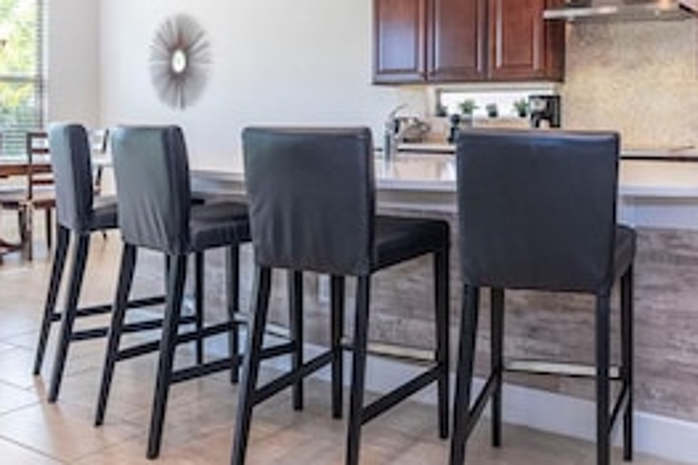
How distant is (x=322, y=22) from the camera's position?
634cm

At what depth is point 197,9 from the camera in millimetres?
7244

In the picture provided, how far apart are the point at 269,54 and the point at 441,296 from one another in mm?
4592

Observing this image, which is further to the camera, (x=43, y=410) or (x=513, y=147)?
(x=43, y=410)

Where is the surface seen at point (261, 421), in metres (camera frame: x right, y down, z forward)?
(-0.27, 0.63, 2.92)

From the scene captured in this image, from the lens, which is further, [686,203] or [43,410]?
[43,410]

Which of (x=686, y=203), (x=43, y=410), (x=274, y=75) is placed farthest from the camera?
(x=274, y=75)

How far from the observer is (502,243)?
1.99 meters

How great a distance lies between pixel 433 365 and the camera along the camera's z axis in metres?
2.72

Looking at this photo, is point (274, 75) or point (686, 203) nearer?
point (686, 203)

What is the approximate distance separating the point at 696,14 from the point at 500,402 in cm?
290

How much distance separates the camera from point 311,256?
7.59ft

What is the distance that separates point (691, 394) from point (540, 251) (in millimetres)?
817

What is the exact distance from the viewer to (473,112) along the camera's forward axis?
214 inches

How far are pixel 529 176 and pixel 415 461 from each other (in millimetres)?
1059

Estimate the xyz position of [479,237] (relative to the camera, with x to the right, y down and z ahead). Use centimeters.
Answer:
(35, 1, 202)

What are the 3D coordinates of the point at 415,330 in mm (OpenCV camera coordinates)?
(264, 351, 2958)

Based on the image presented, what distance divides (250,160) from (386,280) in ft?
2.86

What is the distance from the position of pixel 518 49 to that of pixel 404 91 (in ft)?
4.02

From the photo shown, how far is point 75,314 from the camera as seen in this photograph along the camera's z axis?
10.7ft

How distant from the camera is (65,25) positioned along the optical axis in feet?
26.0

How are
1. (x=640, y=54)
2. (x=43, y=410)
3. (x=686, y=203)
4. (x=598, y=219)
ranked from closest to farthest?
(x=598, y=219)
(x=686, y=203)
(x=43, y=410)
(x=640, y=54)

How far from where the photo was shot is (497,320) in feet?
7.65
